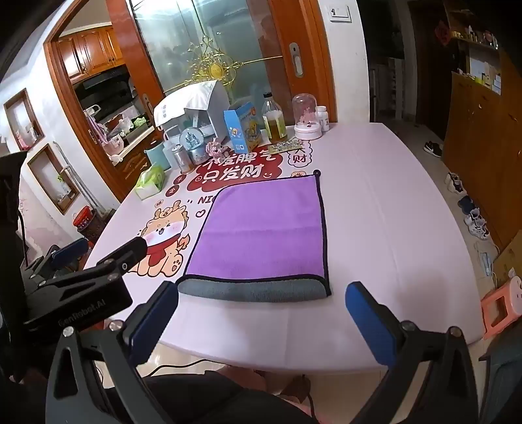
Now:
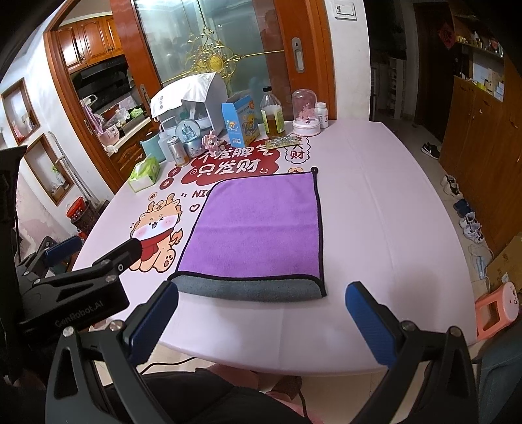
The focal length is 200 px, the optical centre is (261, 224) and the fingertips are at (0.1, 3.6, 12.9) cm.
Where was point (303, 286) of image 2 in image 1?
[308, 286]
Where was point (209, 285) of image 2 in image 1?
[216, 287]
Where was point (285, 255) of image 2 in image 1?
[289, 257]
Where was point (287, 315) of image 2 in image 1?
[293, 315]
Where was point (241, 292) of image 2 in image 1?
[247, 293]
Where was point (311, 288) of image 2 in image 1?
[316, 287]
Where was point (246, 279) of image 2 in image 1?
[252, 280]
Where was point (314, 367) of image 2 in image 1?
[319, 366]
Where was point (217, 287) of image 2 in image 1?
[224, 289]
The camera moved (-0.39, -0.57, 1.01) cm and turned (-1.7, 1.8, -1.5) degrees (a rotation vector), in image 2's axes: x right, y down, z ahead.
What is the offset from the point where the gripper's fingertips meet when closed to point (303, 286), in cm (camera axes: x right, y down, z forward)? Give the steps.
Same point in image 1: (308, 286)
Lens distortion: small
With the camera's turn undone = (308, 286) rotated by (1.7, -1.8, 1.5) degrees = (300, 280)
Parallax in y = 280 − 286 = -6 px, too small to triangulate
Depth ≈ 31.2 cm
Right of the camera ≈ 6.9 cm
Down from the camera ≈ 10.2 cm
Offset = (right, down, depth) − fingertips = (6.9, 10.2, 31.2) − (0.1, 3.6, 12.9) = (6.8, 6.6, 18.3) cm
Would closing now pinch that exact spot? no
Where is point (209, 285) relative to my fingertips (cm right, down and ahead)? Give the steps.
Same point in image 1: (216, 287)
Lens distortion: small
With the camera's turn undone = (216, 287) rotated by (1.7, -1.8, 1.5) degrees = (208, 280)
Parallax in y = 280 − 285 = -5 px, too small to triangulate
Depth ≈ 34.6 cm
Right of the camera ≈ -9.6 cm
Down from the camera ≈ 11.2 cm
Offset = (right, down, depth) − fingertips = (-9.6, 11.2, 34.6) − (0.1, 3.6, 12.9) = (-9.7, 7.6, 21.7) cm
Would closing now pinch that exact spot? no
